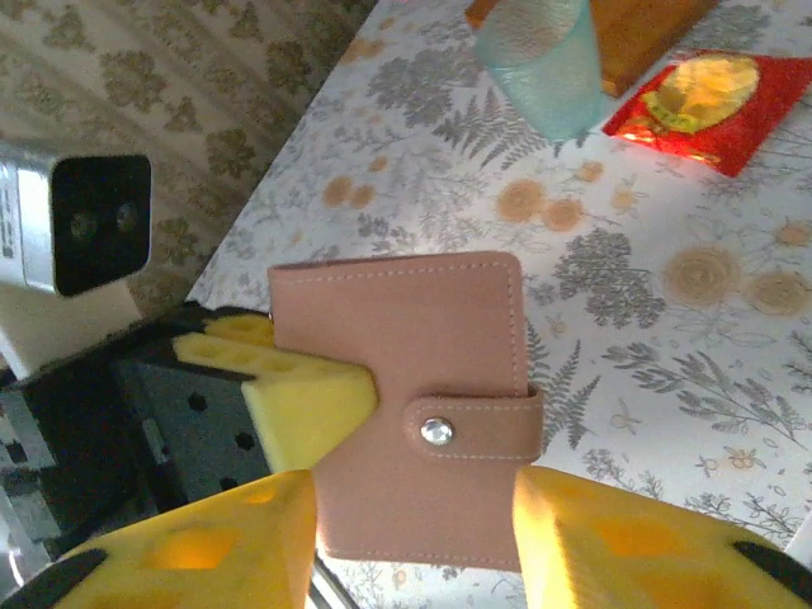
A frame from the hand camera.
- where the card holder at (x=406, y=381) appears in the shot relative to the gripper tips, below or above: above
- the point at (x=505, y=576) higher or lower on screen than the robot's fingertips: lower
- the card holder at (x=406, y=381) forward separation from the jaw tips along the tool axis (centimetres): 5.7
